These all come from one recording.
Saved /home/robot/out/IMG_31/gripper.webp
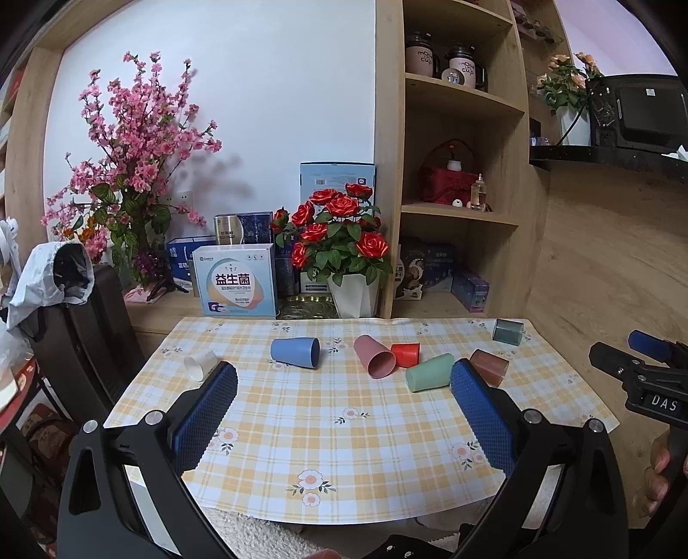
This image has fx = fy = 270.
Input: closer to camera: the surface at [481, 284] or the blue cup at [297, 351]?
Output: blue cup at [297, 351]
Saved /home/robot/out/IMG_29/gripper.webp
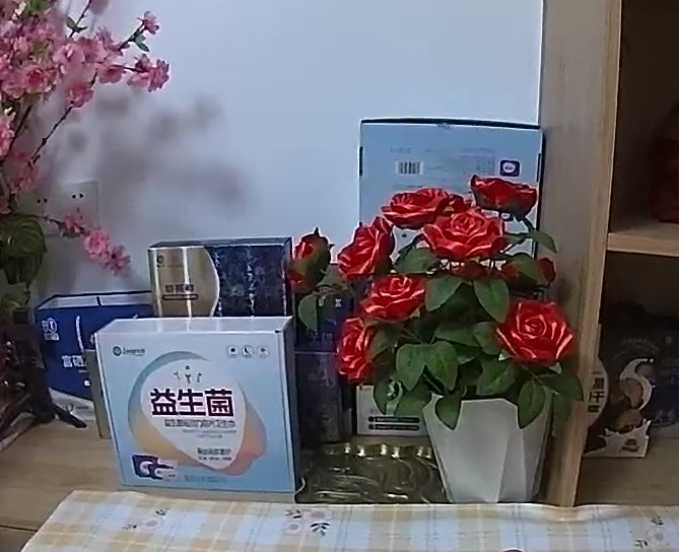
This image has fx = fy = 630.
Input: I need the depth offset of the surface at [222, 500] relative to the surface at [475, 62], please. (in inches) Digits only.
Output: -7.3
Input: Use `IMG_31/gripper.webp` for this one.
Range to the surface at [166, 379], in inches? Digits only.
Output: 19.9
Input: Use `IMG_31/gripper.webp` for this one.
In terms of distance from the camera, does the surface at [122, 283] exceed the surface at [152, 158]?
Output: yes
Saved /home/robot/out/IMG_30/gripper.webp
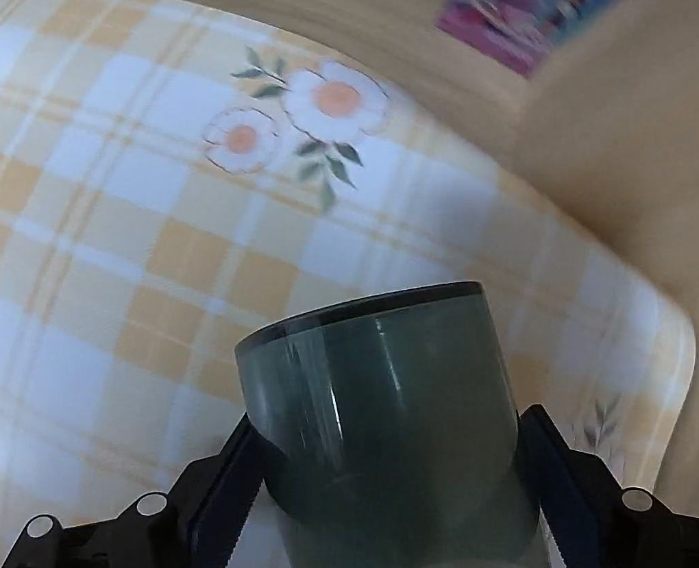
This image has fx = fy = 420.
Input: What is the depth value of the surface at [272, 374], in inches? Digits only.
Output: 3.5
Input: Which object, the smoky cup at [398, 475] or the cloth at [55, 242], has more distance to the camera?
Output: cloth
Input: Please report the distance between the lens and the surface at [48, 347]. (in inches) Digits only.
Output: 4.4
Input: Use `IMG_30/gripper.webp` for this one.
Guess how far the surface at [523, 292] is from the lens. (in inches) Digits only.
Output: 6.1
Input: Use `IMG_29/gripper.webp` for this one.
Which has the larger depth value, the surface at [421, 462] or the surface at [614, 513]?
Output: surface at [421, 462]
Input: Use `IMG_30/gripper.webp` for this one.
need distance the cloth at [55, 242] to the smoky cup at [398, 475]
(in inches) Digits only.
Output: 5.1
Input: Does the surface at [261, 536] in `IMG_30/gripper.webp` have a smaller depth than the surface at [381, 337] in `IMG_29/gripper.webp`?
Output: yes
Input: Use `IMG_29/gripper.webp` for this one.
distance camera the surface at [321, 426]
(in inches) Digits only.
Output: 37.9
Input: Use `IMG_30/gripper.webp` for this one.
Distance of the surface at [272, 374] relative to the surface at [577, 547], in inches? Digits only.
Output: 2.9
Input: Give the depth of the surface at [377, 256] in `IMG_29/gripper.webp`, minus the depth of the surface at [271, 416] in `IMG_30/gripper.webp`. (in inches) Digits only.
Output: 22.6
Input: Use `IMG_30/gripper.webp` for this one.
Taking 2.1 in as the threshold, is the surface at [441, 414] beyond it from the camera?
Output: yes
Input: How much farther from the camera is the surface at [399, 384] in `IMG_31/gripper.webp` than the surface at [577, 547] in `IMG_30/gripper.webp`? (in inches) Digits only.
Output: 19.5
